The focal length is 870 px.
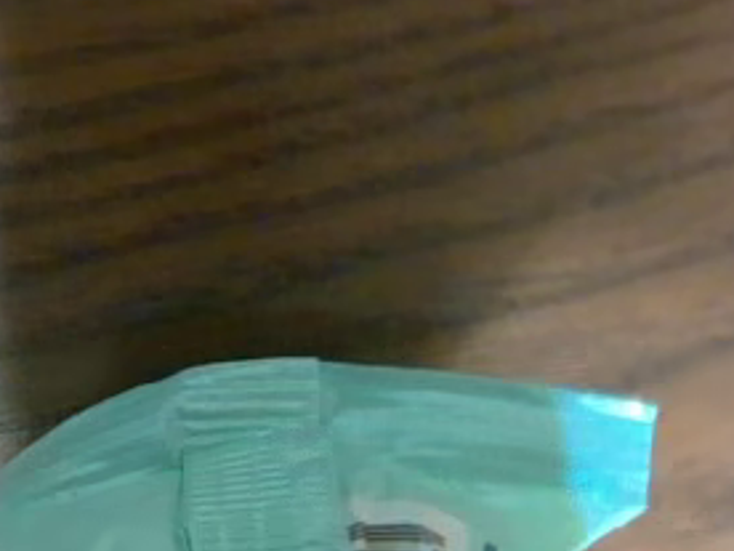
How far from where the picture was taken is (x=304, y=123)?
0.090 metres

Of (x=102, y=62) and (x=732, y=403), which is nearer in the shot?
(x=102, y=62)

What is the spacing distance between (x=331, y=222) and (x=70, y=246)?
0.028 meters

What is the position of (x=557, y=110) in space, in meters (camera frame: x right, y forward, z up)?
(0.020, 0.096, 0.017)

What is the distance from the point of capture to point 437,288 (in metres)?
0.100

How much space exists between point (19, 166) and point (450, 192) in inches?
1.80

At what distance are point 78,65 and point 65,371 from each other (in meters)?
0.033

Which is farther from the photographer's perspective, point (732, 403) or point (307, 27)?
point (732, 403)

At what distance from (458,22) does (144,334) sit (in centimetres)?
4.6

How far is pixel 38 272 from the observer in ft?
0.288

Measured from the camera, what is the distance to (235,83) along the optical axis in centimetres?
8.7

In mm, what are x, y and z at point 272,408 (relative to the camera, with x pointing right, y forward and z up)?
(-9, 80, -12)

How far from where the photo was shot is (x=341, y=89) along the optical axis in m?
0.090

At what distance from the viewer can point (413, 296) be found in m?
0.099

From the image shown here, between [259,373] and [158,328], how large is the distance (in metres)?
0.017

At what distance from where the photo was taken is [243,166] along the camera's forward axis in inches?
3.54

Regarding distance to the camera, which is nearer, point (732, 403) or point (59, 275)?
point (59, 275)

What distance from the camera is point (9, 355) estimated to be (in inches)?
3.53

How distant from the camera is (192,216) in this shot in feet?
0.296

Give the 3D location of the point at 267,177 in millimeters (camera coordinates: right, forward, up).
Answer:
(-11, 91, 10)

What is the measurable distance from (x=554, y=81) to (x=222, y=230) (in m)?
0.038
